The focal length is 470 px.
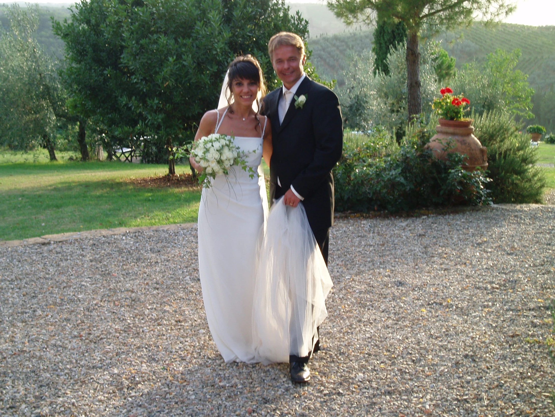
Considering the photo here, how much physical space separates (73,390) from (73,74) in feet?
30.1

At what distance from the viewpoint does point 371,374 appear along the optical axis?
9.48 feet

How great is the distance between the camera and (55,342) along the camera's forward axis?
3467mm

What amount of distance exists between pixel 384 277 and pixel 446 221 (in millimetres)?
2539

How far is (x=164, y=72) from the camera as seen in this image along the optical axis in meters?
9.41

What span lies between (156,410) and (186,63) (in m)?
8.12

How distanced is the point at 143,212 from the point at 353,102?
15.4 m

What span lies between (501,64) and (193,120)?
97.0 ft

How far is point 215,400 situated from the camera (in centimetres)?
264

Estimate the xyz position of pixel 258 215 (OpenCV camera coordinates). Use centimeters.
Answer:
(-13, 4, 308)

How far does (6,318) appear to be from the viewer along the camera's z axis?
3941mm

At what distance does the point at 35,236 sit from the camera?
675 cm

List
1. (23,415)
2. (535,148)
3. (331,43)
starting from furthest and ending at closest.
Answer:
(331,43), (535,148), (23,415)

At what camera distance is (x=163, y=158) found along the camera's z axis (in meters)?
20.3

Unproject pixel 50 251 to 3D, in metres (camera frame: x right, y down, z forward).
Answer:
(-2.78, 0.52, 5.79)

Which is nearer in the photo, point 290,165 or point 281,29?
point 290,165

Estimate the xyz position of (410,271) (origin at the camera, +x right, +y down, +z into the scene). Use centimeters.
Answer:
(137, 65, 488)

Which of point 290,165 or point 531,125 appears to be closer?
point 290,165

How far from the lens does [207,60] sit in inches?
390

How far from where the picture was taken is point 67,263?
5.33 m

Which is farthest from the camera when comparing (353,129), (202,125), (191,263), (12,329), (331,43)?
(331,43)

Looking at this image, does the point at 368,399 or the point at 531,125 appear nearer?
the point at 368,399

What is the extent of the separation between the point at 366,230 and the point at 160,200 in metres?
4.84
